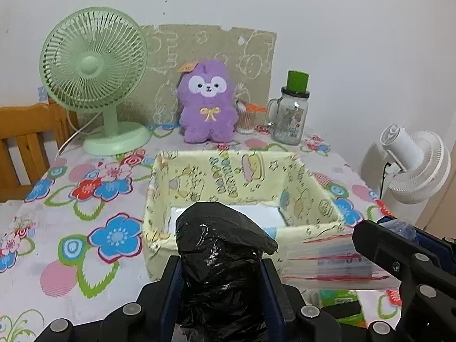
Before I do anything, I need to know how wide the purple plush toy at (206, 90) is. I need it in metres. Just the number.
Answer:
0.124
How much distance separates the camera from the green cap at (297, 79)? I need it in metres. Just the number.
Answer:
0.511
